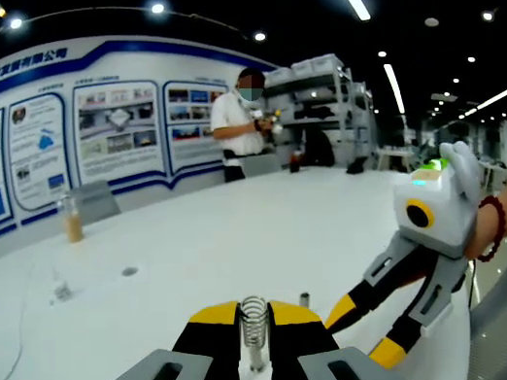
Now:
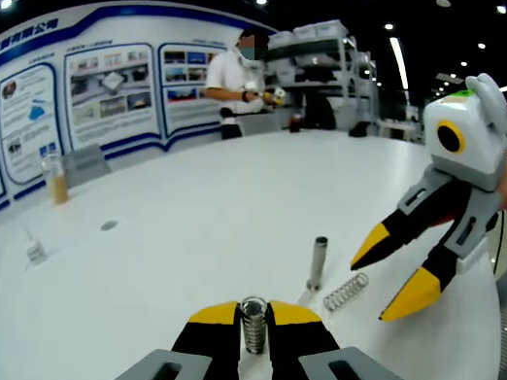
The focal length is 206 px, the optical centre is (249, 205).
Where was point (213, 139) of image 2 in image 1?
[216, 179]
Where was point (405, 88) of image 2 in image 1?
[402, 113]
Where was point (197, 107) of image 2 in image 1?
[201, 146]
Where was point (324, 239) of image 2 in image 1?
[307, 295]
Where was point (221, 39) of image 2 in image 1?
[223, 77]
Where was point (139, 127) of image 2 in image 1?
[145, 165]
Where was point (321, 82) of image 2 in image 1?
[318, 118]
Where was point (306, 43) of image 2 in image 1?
[303, 79]
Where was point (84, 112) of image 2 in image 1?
[92, 146]
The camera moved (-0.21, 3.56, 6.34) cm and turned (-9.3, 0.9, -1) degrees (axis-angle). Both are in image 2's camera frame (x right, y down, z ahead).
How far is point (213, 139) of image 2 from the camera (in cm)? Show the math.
In image 1: (216, 179)
Lens distortion: small
Corrected for the turn = (216, 179) rotated by (9.3, -0.9, 1) degrees = (212, 143)
Disparity in y = 143 − 139 = 4 px, too small to triangulate
Depth ≈ 244.7 cm
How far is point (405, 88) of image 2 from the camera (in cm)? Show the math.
In image 1: (402, 113)
Lens distortion: too large to triangulate
Depth ≈ 348.0 cm
